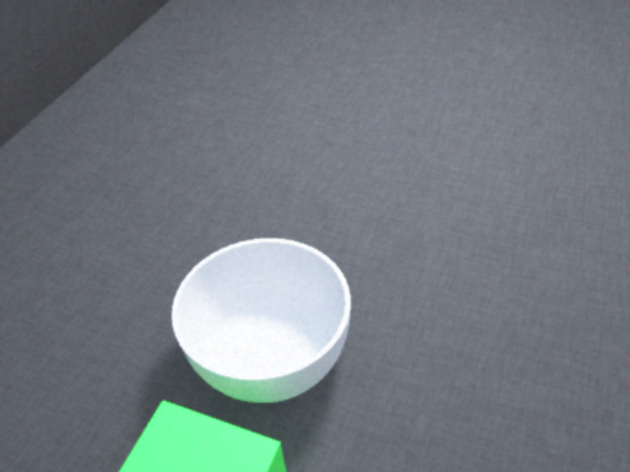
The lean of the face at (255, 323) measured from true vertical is 90°.
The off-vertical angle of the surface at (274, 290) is 29°.
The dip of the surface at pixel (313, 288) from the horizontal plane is 70°.
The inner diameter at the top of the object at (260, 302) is 4.2 inches.
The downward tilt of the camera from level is 45°.
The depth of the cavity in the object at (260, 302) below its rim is 2.0 inches.
